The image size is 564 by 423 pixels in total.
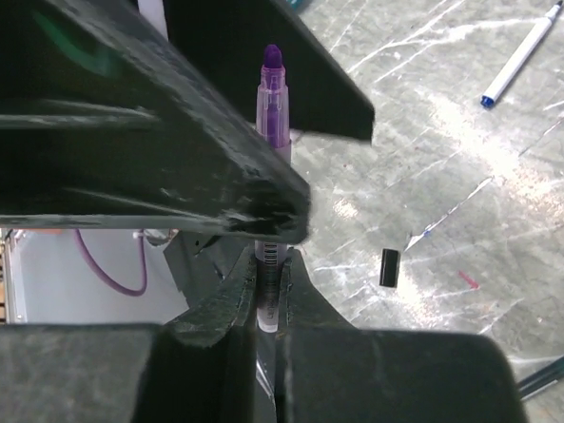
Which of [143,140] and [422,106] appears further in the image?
[422,106]

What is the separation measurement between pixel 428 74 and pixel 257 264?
0.276 meters

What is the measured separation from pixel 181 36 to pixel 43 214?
3.35 inches

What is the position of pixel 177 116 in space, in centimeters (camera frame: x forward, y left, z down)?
(6.7, 1.9, -1.7)

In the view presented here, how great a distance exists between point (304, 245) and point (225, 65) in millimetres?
244

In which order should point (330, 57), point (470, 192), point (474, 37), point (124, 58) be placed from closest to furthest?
1. point (124, 58)
2. point (330, 57)
3. point (470, 192)
4. point (474, 37)

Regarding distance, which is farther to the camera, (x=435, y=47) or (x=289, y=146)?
(x=435, y=47)

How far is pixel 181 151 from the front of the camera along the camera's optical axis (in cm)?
7.1

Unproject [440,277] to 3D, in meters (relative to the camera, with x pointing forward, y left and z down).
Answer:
(0.280, -0.120, 0.050)

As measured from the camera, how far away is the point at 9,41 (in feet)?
0.228

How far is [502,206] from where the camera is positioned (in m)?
0.265

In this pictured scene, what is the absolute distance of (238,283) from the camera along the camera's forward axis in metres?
0.103

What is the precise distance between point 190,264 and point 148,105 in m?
0.394

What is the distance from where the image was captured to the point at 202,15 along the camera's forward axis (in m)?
0.129

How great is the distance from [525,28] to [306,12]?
0.760ft

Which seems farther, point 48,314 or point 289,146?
point 48,314

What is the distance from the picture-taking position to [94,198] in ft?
0.276

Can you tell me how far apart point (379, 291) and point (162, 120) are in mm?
272

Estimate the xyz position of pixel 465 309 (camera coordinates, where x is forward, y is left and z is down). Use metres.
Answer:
(0.266, -0.132, 0.070)

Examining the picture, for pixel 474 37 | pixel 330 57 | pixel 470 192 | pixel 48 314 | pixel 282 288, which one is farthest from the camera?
pixel 48 314

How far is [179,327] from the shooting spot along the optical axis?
0.072 metres

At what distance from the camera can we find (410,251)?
11.75 inches

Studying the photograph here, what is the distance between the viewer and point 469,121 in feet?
0.957
